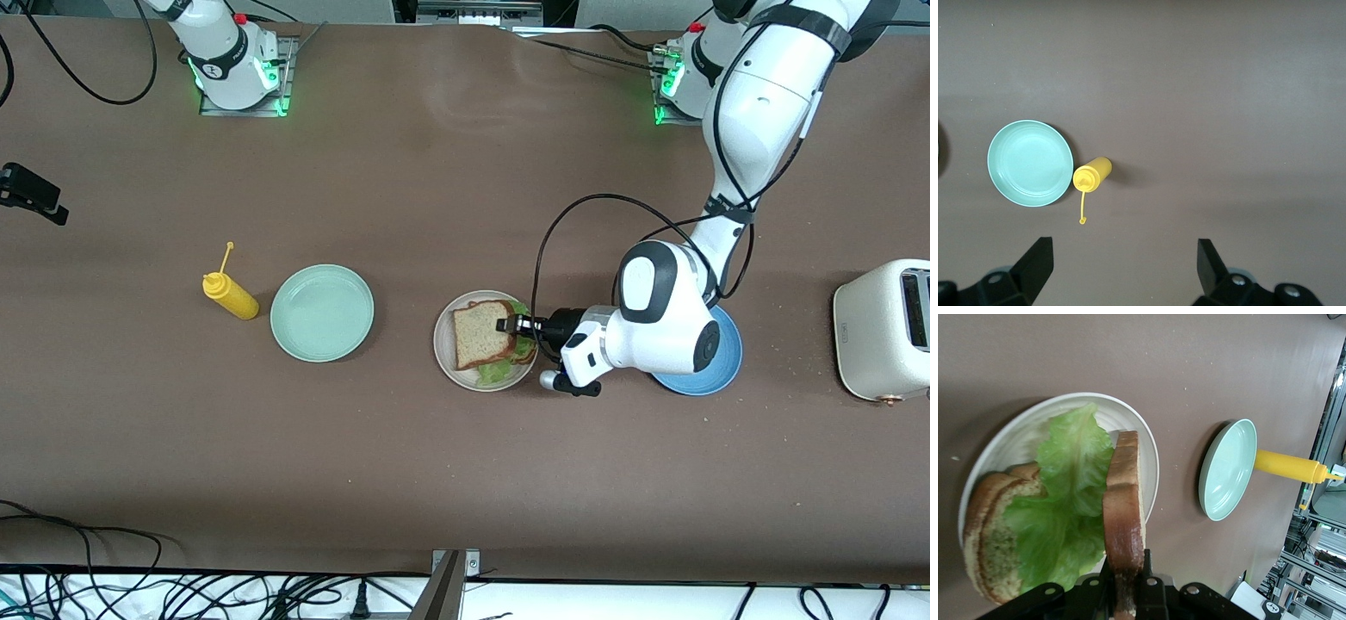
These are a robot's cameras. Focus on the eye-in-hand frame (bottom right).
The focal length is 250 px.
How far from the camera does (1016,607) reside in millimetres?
98

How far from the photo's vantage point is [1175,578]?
19.28 inches

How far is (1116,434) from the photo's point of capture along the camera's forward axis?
266mm

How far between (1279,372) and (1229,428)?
303mm

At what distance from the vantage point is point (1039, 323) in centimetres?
19.0

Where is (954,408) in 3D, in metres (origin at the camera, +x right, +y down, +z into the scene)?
(-0.129, -0.042, 0.167)

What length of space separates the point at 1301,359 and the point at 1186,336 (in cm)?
56.0

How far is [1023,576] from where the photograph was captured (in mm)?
188

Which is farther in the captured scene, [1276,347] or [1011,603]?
[1276,347]

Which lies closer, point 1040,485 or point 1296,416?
point 1040,485

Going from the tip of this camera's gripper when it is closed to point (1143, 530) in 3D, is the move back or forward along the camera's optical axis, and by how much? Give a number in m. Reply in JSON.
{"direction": "forward", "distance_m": 0.032}

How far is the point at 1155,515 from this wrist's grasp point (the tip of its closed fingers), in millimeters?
216

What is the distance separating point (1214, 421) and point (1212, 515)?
7.26 inches

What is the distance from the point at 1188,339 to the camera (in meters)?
0.320

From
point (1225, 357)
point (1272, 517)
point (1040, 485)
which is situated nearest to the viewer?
point (1040, 485)

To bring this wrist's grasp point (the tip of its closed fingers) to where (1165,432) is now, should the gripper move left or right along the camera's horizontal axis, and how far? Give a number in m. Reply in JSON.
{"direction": "right", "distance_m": 0.039}

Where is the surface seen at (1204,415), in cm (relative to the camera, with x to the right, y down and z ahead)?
(9.8, -8.8, 40.0)

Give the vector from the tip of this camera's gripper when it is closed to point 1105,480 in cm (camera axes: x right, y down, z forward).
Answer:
(-2.1, -5.3, 3.7)

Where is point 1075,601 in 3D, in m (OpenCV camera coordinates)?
(-0.028, 0.053, 0.099)

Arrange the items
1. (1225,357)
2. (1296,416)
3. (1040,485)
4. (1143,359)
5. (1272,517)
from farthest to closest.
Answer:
1. (1272,517)
2. (1296,416)
3. (1225,357)
4. (1143,359)
5. (1040,485)

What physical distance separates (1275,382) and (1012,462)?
2.006 ft

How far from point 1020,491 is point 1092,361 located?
13.5 centimetres

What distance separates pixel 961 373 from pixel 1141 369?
0.171 meters

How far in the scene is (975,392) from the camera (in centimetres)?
17.3

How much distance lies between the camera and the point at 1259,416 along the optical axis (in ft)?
1.888

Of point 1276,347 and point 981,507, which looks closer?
point 981,507

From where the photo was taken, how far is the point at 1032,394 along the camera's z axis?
201mm
